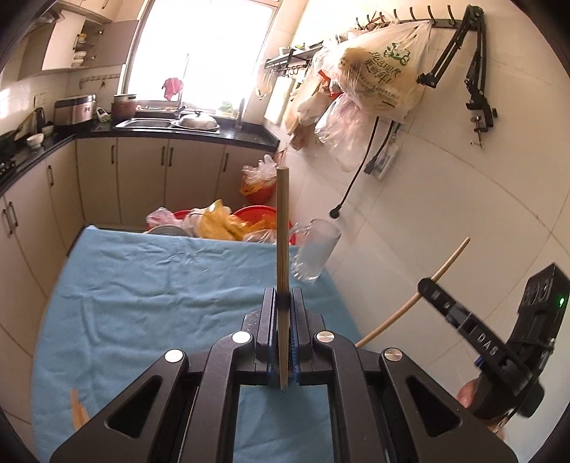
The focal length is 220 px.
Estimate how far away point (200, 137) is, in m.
1.188
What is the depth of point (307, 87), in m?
0.857
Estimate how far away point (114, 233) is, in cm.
46.0
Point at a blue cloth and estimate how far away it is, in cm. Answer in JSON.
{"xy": [131, 298], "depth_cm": 35.2}
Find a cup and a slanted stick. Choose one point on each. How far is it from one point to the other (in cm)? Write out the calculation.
Cup: pixel (321, 233), depth ~ 49.8 cm
Slanted stick: pixel (281, 171), depth ~ 10.0 cm
Offset across the image ~ 9.1 cm
Depth offset = 49.8 - 10.0 = 39.8 cm
Total distance = sqrt(offset across the image**2 + depth offset**2) = sqrt(9.1**2 + 39.8**2) = 40.8 cm
